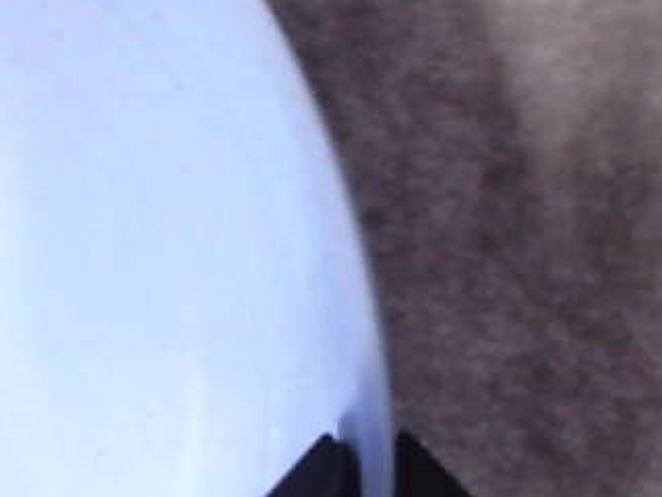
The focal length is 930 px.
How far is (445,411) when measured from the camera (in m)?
0.126

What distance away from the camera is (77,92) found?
0.143m

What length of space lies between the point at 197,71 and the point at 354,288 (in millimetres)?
38

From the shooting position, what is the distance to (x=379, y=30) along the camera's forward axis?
0.400ft

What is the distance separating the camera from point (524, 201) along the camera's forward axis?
116 millimetres

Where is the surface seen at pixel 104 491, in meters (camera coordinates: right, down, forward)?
(-0.036, 0.039, 0.152)

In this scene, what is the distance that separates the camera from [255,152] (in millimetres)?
132

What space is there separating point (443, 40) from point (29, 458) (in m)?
0.097

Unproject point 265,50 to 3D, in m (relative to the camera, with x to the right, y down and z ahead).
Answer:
(-0.009, -0.027, 0.129)

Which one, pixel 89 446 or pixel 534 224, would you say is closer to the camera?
pixel 534 224

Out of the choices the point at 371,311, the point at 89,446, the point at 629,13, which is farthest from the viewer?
the point at 89,446

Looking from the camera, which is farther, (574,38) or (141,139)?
(141,139)

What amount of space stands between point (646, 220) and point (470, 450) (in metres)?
0.039

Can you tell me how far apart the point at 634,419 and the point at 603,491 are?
0.035ft

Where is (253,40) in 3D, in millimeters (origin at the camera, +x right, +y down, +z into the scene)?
(-11, -29, 130)

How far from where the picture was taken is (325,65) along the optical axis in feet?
0.414

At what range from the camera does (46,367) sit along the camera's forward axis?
0.506 ft

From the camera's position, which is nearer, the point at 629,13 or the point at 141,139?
the point at 629,13

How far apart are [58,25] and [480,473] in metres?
0.090

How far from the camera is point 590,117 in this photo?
0.364 ft

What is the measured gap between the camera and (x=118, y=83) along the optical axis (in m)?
0.140

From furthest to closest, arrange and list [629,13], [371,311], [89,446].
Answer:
1. [89,446]
2. [371,311]
3. [629,13]
